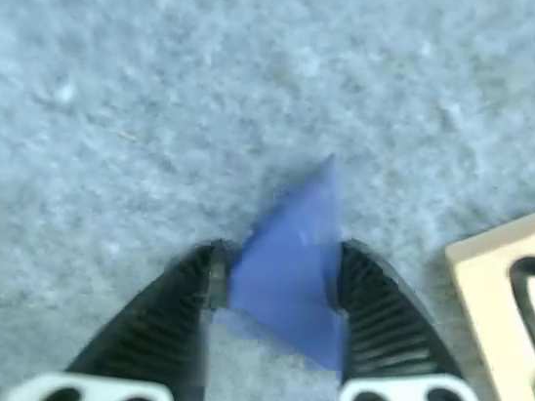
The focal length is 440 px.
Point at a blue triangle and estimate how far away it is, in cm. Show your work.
Location: (285, 274)
Edges: (234, 266), (338, 263)
Apparent size = sqrt((338 - 234)^2 + (266 - 263)^2) = 104 px
Physical size: about 2.6 cm
Depth = focal length * physical size / apparent size = 440 * 2.6 / 104 = 11.0 cm
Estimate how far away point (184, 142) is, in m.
0.11
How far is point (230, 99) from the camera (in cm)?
10.2
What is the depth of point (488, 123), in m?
0.10
